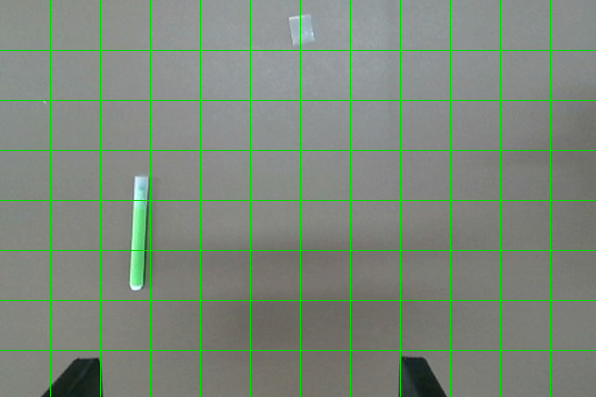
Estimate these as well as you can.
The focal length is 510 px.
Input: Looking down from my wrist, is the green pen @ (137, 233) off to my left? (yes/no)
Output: yes
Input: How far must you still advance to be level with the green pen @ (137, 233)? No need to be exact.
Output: Approximately 41 cm.
